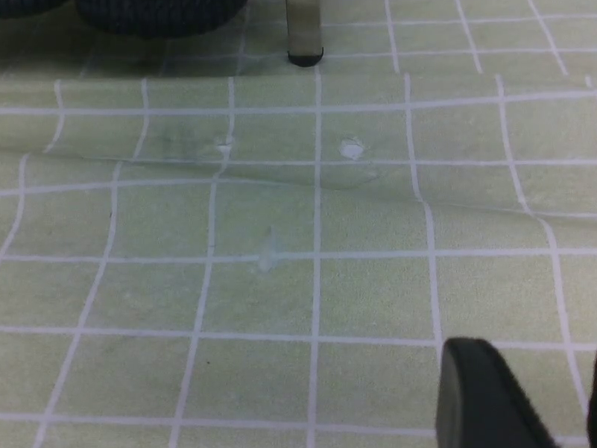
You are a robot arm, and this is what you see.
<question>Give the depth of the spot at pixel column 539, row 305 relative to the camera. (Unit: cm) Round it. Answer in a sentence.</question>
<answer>In this image, the depth of the spot at pixel column 539, row 305 is roughly 25 cm.</answer>
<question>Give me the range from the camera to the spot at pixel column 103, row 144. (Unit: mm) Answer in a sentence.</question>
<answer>The estimated depth of the spot at pixel column 103, row 144 from the camera is 344 mm.</answer>
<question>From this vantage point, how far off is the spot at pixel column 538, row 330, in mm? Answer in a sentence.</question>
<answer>The spot at pixel column 538, row 330 appears at a camera distance of 243 mm.</answer>
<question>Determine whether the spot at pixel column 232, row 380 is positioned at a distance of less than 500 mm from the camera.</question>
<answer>Yes.</answer>
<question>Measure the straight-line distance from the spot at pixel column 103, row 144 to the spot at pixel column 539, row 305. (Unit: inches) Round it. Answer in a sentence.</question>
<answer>The 3D distance between the spot at pixel column 103, row 144 and the spot at pixel column 539, row 305 comes to 9 in.</answer>
